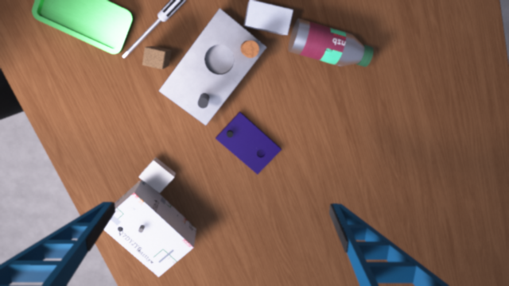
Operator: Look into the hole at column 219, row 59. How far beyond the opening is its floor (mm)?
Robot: 18
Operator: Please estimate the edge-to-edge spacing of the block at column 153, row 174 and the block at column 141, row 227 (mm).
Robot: 5
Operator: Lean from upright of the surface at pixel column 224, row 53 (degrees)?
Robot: 90
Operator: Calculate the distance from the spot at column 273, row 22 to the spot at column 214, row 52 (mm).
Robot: 93
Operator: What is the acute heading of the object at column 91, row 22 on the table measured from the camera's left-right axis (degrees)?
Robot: 25
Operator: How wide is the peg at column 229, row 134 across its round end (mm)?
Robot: 10
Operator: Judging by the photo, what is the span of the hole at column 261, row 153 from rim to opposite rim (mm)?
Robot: 14
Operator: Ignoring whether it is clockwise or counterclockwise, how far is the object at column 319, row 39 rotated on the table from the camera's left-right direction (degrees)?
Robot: 15
